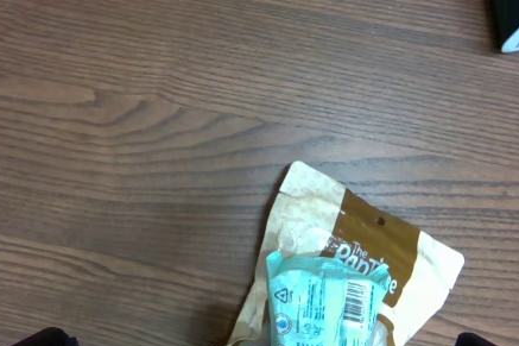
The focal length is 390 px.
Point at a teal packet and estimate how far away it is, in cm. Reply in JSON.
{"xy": [324, 297], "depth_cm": 24.3}
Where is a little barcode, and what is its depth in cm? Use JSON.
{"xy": [354, 316], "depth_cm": 24.0}
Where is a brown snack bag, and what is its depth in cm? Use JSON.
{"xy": [324, 224], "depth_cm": 26.2}
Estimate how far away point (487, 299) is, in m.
0.297
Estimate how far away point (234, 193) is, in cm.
29.6
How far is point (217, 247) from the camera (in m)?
0.297
